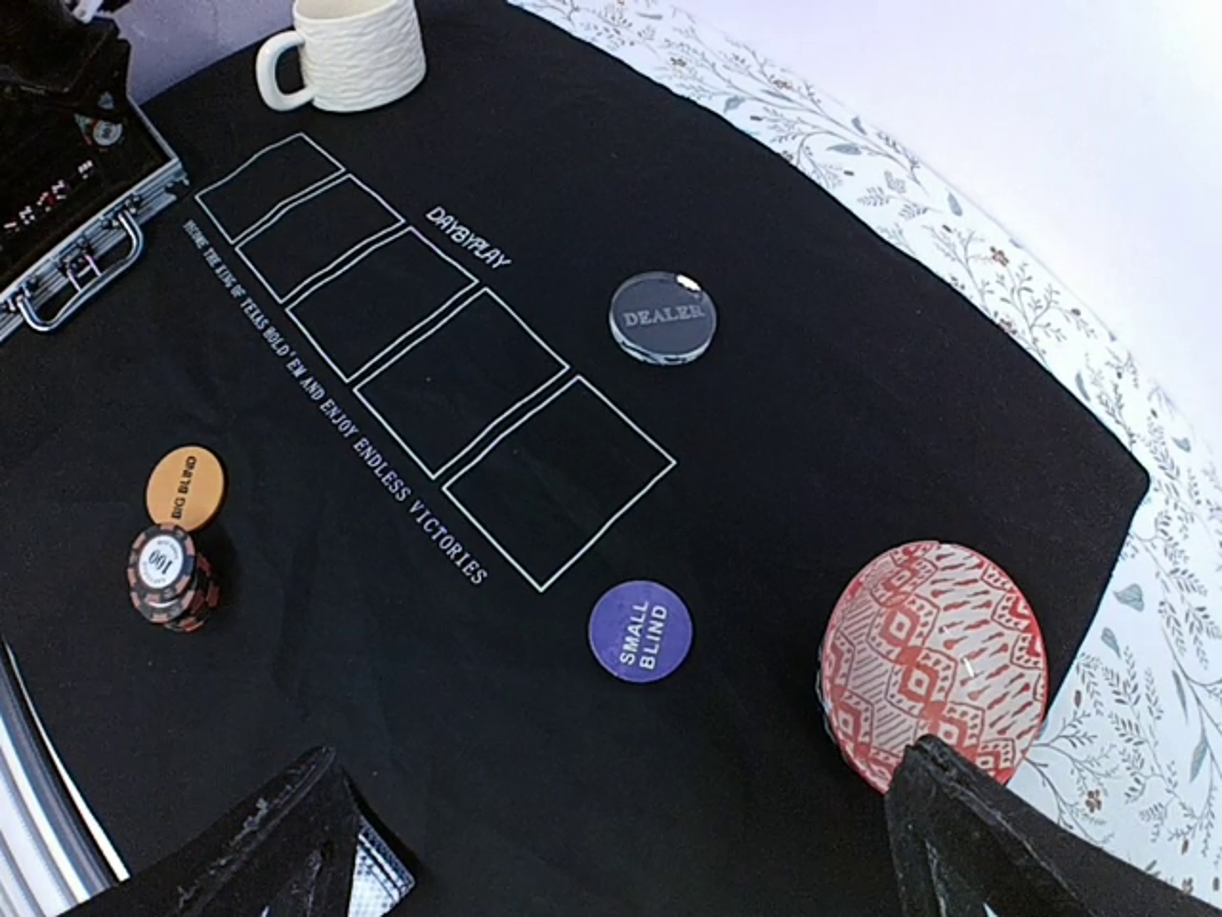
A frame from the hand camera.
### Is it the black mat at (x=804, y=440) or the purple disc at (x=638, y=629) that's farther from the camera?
the black mat

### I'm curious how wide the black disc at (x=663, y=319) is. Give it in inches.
2.4 in

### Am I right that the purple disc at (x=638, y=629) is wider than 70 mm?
no

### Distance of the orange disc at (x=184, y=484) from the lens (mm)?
291 mm

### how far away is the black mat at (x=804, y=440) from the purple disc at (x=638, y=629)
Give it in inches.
5.4 in

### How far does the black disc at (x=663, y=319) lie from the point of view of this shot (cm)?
35.9 cm

